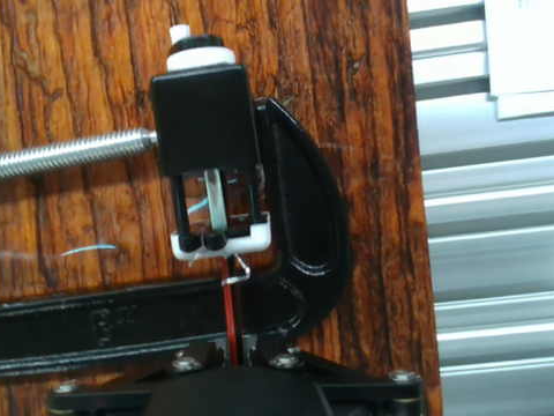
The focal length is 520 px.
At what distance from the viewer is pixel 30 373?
31.4 centimetres

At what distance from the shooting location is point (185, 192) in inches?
9.56

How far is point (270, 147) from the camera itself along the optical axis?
29.1 cm

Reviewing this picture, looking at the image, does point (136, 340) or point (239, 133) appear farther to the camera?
point (136, 340)

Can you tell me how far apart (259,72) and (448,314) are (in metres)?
0.181

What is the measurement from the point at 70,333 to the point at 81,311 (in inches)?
0.60

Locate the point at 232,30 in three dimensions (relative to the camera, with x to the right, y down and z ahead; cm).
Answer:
(-2.6, -10.3, 30.1)

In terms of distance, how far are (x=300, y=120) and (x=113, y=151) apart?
109mm

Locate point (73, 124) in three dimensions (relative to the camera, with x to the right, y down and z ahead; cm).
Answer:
(-12.3, -5.0, 30.8)

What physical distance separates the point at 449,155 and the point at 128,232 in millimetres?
195

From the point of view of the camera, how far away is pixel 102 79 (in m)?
0.305

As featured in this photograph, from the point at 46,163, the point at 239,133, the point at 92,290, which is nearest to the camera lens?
the point at 239,133

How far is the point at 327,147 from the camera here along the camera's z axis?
306 mm

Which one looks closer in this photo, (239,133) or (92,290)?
(239,133)

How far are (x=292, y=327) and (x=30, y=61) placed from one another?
222 mm

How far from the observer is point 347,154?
1.004ft

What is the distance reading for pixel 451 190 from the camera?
0.308m

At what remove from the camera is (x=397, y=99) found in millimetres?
302

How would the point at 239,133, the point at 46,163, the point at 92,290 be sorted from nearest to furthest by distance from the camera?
the point at 239,133 < the point at 46,163 < the point at 92,290

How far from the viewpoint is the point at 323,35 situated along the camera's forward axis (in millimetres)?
300

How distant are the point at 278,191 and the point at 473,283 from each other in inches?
4.99

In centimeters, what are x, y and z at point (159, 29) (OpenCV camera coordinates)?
(-6.9, -10.4, 30.2)
